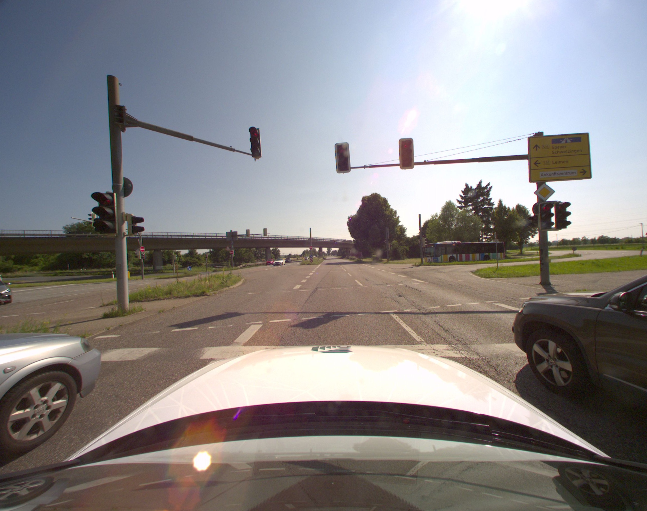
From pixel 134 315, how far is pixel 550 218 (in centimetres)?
1571

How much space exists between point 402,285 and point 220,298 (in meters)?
8.04

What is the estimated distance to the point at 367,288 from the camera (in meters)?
11.1

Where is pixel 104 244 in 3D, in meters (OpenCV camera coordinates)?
(-39.65, -1.75, 42.95)

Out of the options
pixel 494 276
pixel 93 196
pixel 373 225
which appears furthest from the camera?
pixel 373 225

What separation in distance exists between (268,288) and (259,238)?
181 feet

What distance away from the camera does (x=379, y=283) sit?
42.2ft

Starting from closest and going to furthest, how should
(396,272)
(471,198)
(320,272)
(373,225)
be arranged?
(396,272) < (320,272) < (373,225) < (471,198)

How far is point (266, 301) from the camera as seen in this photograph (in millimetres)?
8394

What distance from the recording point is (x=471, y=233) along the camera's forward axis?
45632mm

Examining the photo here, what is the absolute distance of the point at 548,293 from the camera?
119 inches

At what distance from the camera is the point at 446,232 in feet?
148

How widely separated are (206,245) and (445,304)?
2308 inches

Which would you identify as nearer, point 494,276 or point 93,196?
point 93,196

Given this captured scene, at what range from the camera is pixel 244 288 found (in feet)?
38.9

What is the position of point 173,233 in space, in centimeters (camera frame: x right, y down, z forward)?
(-3073, -413, 4821)

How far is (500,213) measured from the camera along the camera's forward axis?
52.1 m

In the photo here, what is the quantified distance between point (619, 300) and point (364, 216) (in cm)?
4958

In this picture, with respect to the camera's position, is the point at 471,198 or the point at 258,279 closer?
the point at 258,279

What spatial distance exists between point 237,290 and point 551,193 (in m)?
14.7

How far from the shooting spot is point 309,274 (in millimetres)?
20881

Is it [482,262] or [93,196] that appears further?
[482,262]

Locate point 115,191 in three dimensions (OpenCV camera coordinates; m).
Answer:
(-6.11, -1.78, 6.96)
